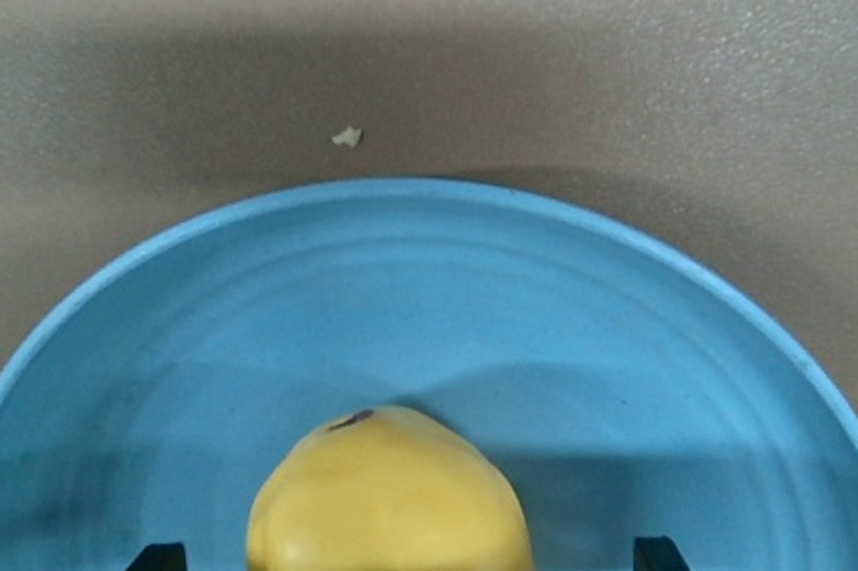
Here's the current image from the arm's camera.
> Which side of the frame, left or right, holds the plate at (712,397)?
Right
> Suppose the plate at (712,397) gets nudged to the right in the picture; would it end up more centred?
No
